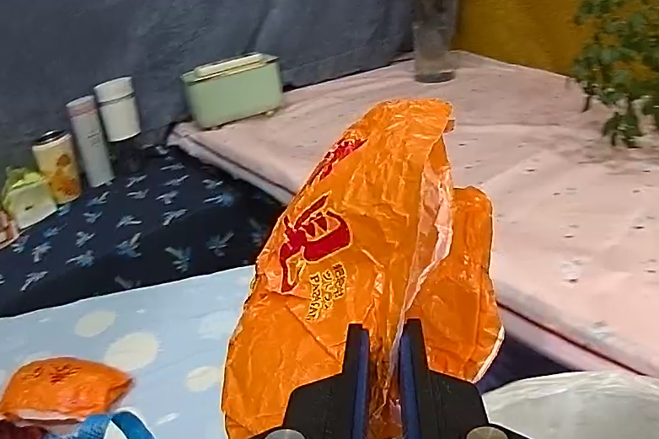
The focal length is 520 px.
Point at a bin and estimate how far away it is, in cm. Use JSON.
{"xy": [619, 438], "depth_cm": 36.2}
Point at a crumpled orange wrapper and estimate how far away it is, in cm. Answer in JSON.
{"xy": [358, 261], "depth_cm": 14.9}
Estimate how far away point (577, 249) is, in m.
0.492
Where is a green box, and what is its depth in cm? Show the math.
Position in the image: (232, 88)
Endpoints: (227, 60), (242, 119)
Apparent size = √((242 − 227)² + (119 − 60)²) = 61 px
Physical size ≈ 12.2 cm
Distance from the camera = focal length × physical size ÷ apparent size = 520 × 12.2 ÷ 61 = 104.0 cm
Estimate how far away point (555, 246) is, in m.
0.500
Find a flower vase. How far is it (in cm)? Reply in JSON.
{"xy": [434, 17], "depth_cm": 114.3}
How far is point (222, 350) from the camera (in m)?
0.468
